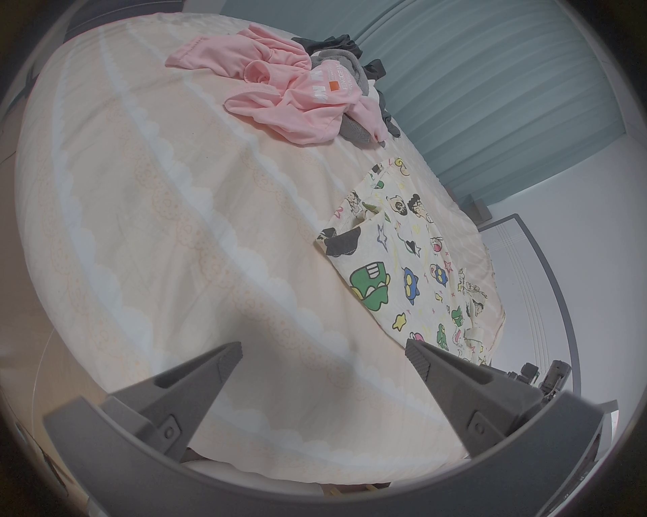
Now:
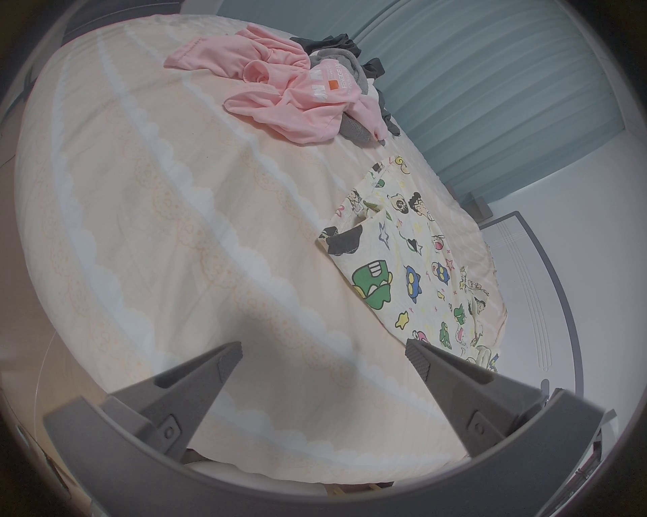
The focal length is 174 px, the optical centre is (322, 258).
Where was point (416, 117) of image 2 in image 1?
[417, 119]
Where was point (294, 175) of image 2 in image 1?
[293, 176]
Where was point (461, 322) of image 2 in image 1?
[459, 324]
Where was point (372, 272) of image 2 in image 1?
[370, 273]
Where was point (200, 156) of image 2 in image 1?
[200, 156]
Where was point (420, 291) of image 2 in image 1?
[417, 293]
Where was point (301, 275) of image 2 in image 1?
[299, 276]
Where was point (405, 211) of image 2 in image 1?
[404, 213]
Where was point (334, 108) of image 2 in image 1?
[334, 109]
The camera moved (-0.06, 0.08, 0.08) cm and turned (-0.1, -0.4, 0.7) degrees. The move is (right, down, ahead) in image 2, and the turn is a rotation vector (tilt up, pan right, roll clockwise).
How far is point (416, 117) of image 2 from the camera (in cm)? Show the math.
Same point in image 1: (417, 119)
Lens distortion: too large to triangulate
Estimated depth ≈ 99.3 cm
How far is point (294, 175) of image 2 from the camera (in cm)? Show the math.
Same point in image 1: (293, 176)
Lens distortion: small
With the camera's turn undone = (293, 176) rotated by (0.1, 0.4, -0.7) degrees = (293, 176)
Disparity in x = 293 - 294 = -1 px, too small to triangulate
Estimated depth ≈ 15.9 cm
